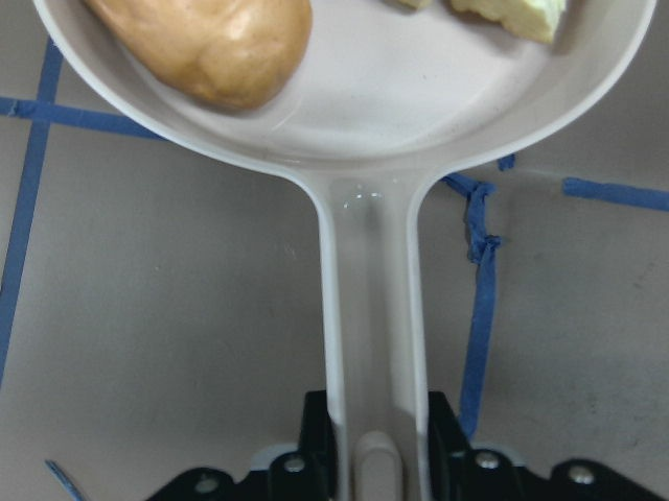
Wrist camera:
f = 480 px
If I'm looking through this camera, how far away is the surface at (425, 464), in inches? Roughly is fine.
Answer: It's roughly 5 in from the lens.
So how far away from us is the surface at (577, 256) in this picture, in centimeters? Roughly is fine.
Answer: Close to 24 cm.
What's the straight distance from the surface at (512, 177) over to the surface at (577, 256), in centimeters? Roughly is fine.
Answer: About 5 cm, straight-line.
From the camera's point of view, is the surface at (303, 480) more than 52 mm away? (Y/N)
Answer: Y
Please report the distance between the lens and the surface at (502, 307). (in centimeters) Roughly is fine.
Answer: Somewhere near 24 cm.
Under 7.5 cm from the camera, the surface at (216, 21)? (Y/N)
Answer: N
